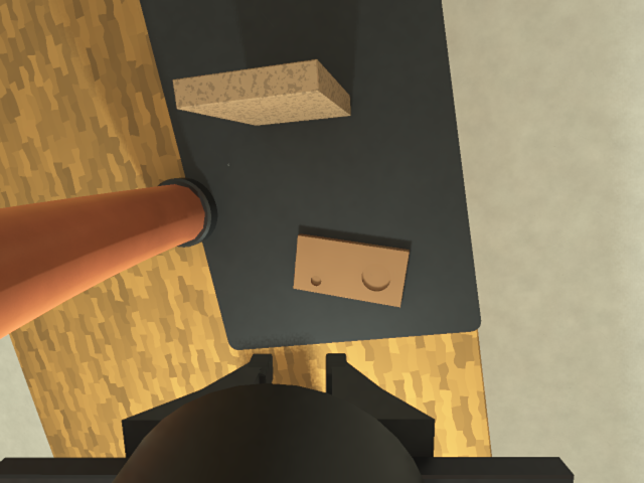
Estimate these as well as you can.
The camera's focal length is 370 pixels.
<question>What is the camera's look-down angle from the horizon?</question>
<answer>Around 72 deg.</answer>
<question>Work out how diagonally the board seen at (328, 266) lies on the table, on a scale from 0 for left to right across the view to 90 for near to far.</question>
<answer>Around 6 deg.</answer>
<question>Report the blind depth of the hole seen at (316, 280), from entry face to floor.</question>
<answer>Around 4 mm.</answer>
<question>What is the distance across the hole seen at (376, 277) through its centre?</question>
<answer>Around 35 mm.</answer>
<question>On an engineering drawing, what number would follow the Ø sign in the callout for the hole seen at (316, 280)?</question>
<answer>Around 14 mm.</answer>
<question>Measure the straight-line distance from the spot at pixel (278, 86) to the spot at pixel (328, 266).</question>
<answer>Around 239 mm.</answer>
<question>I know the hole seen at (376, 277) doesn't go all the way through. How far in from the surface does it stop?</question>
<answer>Around 4 mm.</answer>
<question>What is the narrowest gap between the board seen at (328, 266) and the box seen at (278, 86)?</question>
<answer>Around 135 mm.</answer>
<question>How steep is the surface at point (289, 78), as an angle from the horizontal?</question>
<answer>Around 0 deg.</answer>
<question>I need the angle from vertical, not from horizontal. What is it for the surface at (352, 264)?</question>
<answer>Around 90 deg.</answer>
